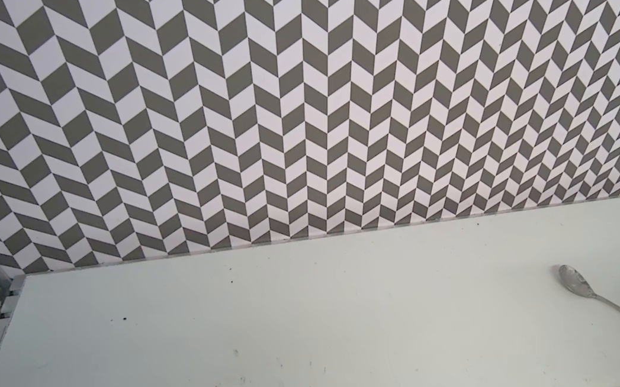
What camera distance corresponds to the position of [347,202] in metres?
0.525

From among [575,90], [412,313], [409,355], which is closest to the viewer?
[409,355]

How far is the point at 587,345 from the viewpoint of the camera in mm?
400

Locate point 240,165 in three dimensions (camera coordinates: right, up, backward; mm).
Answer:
(-75, 27, -471)

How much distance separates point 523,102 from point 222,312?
438 millimetres

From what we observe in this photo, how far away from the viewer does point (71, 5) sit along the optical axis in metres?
0.365

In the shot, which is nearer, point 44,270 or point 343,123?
point 343,123

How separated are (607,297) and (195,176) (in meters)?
0.525

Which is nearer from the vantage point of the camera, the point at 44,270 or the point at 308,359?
the point at 308,359

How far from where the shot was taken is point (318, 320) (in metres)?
0.437

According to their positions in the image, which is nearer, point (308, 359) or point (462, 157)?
point (308, 359)

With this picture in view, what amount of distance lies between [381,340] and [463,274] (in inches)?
5.86

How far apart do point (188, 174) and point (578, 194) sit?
58.3 centimetres

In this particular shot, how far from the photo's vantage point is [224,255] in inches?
20.20

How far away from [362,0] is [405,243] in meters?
0.284

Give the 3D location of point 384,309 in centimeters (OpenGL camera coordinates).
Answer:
(8.9, -12.9, -44.7)

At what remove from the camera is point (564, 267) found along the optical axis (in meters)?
0.475

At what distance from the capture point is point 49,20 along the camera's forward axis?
37.0 cm

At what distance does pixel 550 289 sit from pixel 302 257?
320 millimetres

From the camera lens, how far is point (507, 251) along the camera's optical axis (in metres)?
0.518

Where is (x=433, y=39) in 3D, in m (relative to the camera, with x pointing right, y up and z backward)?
(0.134, 0.151, -0.423)

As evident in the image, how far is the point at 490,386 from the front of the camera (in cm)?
37.0

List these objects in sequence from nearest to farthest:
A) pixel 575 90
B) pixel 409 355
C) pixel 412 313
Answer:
1. pixel 409 355
2. pixel 412 313
3. pixel 575 90
